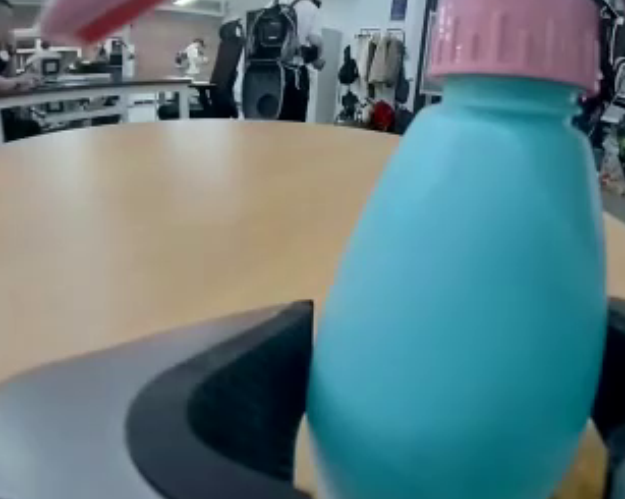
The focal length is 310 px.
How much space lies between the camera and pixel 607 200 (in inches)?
66.38

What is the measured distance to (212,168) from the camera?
0.40 metres

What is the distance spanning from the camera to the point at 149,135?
548 mm

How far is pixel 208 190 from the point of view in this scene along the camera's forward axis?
0.34 metres

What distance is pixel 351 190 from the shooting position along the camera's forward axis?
1.150 ft

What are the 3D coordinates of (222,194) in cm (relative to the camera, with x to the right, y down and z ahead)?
(-9.3, -5.3, 33.1)

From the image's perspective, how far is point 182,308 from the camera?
0.626 ft

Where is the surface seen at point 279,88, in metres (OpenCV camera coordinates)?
(-0.222, -0.841, 1.574)

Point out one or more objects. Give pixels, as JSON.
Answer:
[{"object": "spray bottle", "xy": [461, 245]}]

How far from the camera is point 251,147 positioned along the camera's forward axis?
49.6 cm

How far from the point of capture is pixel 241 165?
413 millimetres
